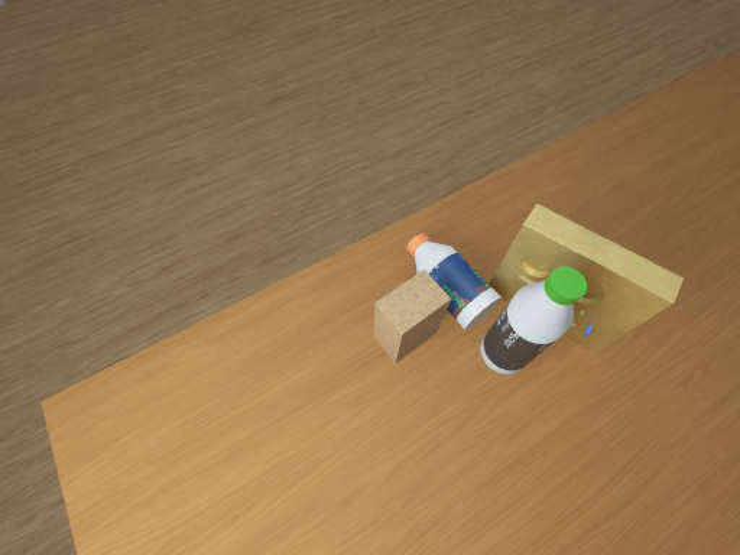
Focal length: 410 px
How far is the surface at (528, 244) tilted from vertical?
Approx. 0 degrees.
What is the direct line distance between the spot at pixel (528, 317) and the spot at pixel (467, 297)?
Approx. 10.4 centimeters.
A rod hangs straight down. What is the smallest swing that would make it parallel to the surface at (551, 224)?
Approx. 90 degrees.
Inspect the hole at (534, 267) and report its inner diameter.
Approx. 3.2 centimeters.
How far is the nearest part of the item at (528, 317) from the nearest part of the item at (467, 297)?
Approx. 1.7 centimeters.
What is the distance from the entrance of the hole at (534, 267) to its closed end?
Approx. 0.9 centimeters.
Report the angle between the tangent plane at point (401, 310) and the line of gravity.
Approx. 90 degrees.
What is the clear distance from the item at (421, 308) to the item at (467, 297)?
Approx. 2.1 centimeters.
